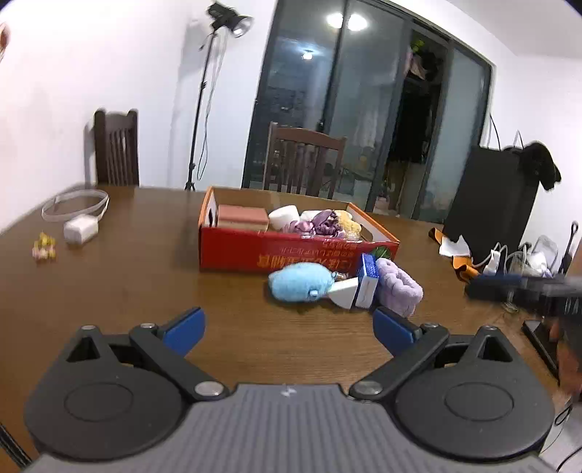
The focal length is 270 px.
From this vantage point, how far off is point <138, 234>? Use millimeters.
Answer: It's about 443 millimeters away.
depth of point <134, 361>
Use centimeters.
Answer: About 7.7 centimeters.
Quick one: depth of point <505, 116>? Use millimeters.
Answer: Roughly 2080 millimeters from the viewpoint.
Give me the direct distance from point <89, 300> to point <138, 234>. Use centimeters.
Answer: Roughly 19.9 centimeters in a straight line.
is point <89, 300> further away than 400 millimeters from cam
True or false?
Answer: False.
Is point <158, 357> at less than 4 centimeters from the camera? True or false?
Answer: False.
